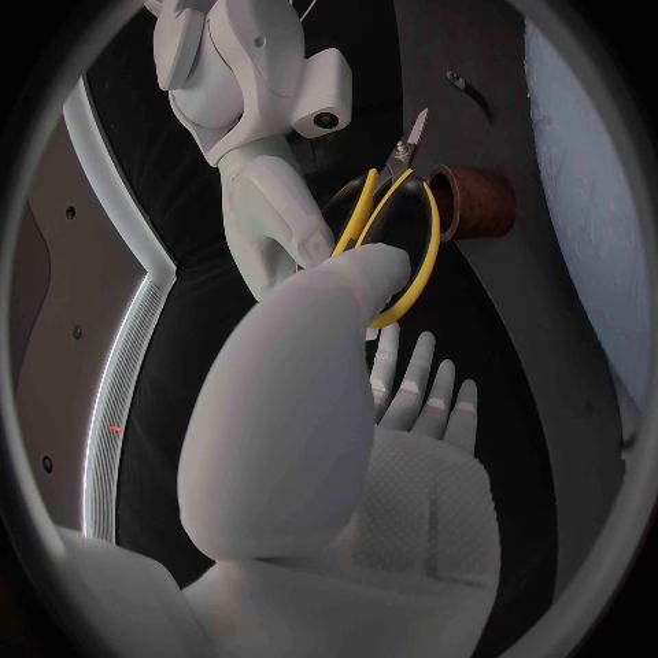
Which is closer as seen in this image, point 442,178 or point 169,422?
point 442,178

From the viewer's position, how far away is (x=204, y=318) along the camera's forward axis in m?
0.869

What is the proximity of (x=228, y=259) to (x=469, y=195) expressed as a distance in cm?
124.4

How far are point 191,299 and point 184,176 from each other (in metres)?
0.629

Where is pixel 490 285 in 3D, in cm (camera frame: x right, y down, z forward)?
(26.5, -5.9, 23.9)

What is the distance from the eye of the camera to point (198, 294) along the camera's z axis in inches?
39.10

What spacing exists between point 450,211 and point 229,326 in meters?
0.871

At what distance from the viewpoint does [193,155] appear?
0.710 m

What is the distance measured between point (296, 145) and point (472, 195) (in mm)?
959

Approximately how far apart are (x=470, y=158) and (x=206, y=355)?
1.032 metres

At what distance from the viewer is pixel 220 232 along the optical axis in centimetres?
106.4

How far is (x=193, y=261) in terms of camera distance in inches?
45.94

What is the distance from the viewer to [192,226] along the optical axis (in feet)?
3.314

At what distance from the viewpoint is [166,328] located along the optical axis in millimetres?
934

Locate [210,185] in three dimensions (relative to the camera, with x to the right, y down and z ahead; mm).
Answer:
(-720, -694, 854)

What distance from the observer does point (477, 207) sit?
0.523ft

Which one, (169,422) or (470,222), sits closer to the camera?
(470,222)

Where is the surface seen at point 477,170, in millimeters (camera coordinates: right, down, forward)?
(189, -164, 161)

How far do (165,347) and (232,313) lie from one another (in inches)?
21.06

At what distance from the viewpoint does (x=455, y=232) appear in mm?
182
